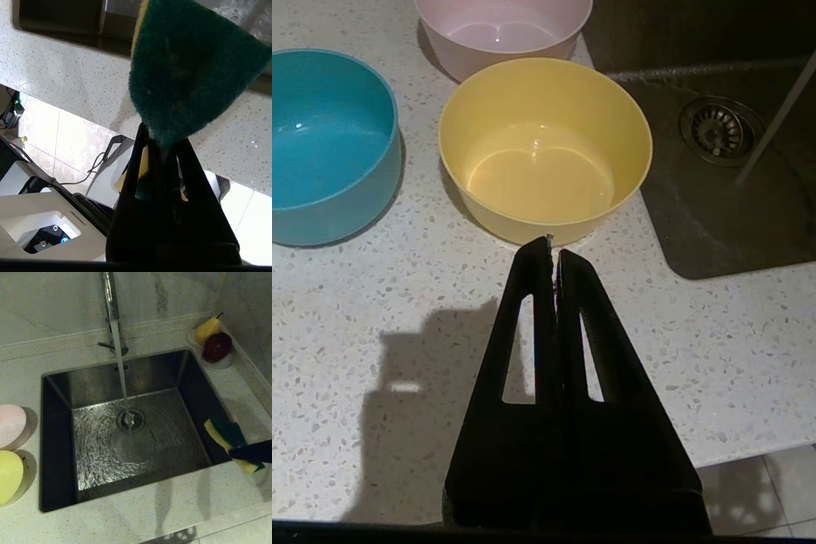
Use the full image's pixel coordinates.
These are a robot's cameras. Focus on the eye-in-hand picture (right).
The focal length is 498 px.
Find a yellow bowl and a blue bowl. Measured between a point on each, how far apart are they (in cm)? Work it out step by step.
Yellow bowl: at (546, 147), depth ≈ 33.8 cm
Blue bowl: at (293, 145), depth ≈ 32.7 cm
Offset in the image plane ≈ 16.8 cm
Depth offset = 33.8 - 32.7 = 1.1 cm
Distance = sqrt(offset in the image plane^2 + depth offset^2) = sqrt(16.8^2 + 1.1^2) = 16.8 cm
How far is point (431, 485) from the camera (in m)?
0.249
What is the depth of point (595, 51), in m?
0.391
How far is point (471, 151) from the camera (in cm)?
33.0
